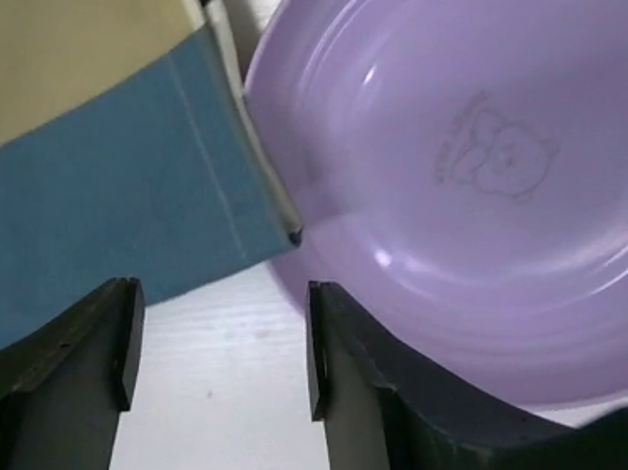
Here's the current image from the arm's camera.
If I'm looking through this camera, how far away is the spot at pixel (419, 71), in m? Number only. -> 0.257
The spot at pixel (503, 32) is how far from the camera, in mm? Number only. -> 247
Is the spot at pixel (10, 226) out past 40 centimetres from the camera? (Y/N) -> N
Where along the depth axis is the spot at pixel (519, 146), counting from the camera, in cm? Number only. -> 26.0
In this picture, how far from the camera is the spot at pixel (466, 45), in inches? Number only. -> 9.9
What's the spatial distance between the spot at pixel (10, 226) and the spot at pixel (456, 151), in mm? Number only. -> 189
